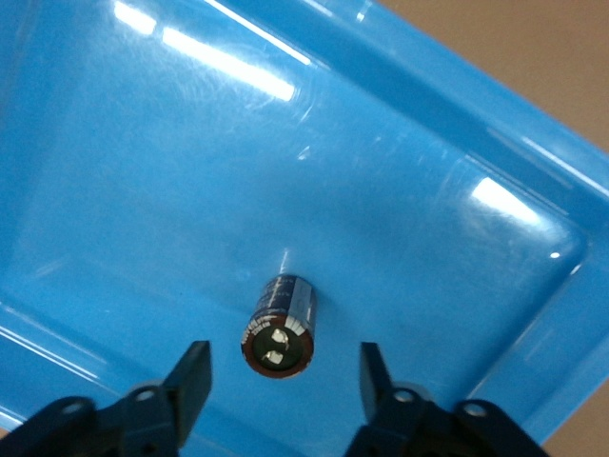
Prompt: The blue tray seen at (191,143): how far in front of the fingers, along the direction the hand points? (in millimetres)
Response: 19 millimetres

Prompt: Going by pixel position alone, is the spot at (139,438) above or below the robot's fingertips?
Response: below

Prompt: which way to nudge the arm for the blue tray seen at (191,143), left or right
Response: left

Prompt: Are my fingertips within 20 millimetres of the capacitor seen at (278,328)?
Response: no

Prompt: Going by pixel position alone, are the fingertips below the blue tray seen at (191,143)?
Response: yes

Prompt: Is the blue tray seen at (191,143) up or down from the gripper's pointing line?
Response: up

